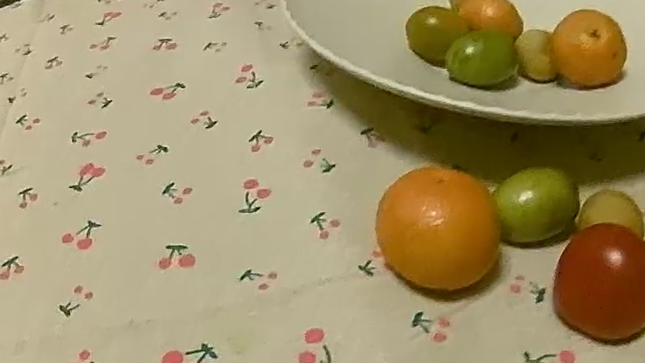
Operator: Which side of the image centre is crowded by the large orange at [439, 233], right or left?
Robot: Right.
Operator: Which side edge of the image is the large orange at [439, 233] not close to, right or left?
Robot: Left.
